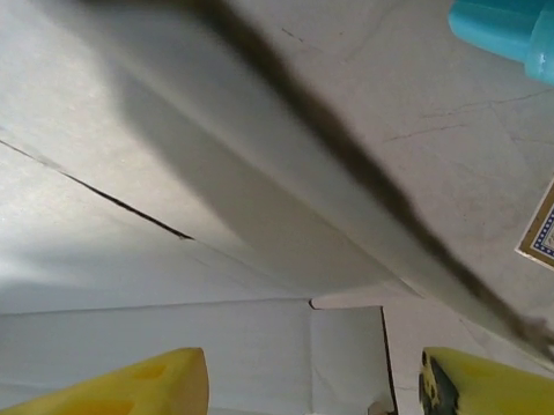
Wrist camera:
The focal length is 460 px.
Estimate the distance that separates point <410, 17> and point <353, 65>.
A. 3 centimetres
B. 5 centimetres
A
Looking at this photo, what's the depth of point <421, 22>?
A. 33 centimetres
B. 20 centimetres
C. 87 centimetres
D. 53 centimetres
B
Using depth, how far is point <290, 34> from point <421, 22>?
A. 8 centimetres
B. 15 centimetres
A
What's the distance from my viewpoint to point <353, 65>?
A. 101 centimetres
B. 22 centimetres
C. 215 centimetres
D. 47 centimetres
B
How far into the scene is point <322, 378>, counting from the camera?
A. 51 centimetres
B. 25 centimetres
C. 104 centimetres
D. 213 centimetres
B
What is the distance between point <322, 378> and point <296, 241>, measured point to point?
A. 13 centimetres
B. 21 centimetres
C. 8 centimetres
C
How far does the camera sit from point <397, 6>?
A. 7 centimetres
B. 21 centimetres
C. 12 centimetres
B
